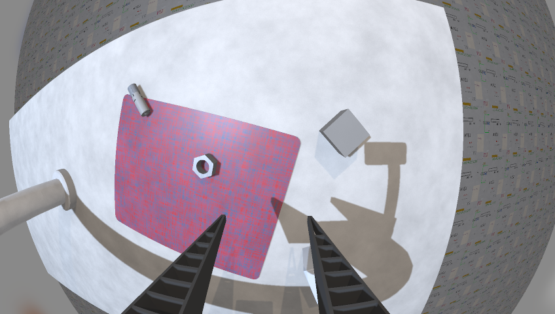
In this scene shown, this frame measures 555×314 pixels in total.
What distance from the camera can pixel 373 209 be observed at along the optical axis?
0.241m

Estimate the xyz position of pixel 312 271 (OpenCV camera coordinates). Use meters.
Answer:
(0.039, 0.127, 0.207)

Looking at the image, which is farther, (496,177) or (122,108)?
(496,177)

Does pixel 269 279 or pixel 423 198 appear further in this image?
pixel 269 279

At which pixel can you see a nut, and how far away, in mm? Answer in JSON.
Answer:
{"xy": [199, 169], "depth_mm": 241}

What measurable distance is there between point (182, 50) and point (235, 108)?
112 millimetres

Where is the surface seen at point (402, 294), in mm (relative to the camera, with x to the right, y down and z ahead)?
(218, 239, 261)

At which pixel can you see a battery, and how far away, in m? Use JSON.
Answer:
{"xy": [138, 100], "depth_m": 0.227}

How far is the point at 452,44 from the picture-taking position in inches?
7.66

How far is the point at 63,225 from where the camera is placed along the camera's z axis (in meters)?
0.311

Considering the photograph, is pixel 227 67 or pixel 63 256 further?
pixel 63 256

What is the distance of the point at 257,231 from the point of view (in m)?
0.255

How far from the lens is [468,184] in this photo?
108.2cm

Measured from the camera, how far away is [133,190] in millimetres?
263

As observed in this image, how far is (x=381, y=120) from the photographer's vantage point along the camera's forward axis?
0.224 metres

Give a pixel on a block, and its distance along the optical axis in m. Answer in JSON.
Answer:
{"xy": [344, 132], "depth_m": 0.196}

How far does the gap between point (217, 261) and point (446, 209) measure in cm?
34.8

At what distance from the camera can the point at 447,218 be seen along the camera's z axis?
0.235m

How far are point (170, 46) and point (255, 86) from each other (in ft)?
0.448

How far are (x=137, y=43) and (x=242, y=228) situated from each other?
31.1cm
